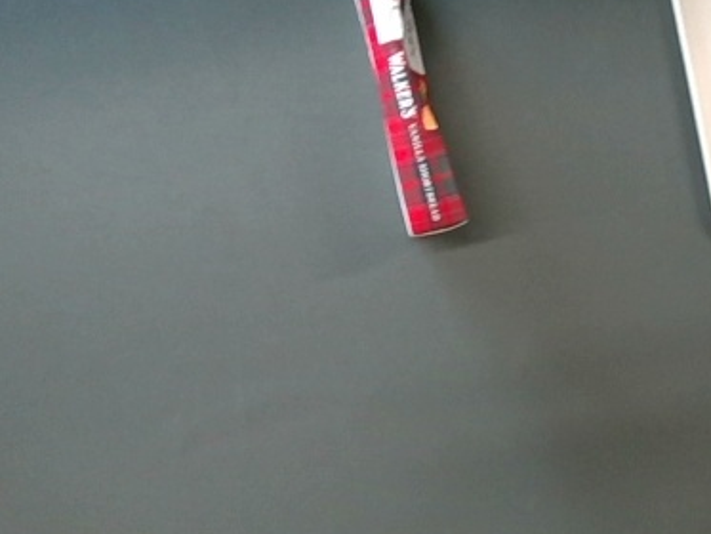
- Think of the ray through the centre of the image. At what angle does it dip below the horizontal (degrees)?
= 85
